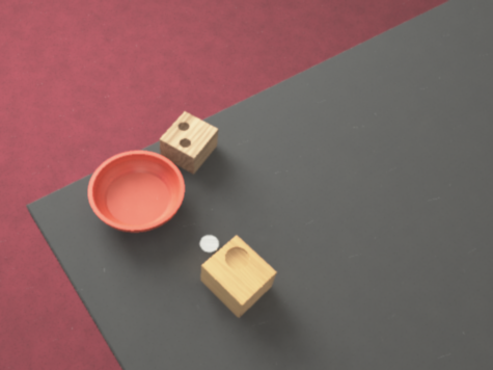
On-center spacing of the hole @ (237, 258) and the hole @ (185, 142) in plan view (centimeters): 18.6 cm
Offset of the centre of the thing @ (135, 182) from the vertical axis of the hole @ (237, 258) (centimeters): 16.2 cm
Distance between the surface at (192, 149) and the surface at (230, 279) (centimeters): 19.6 cm
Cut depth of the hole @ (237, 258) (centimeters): 0.4 cm
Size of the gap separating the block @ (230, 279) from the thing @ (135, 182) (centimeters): 7.9 cm
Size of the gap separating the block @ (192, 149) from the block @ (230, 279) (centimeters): 12.9 cm
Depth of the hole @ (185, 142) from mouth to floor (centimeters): 1.1 cm
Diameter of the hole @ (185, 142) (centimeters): 1.6 cm
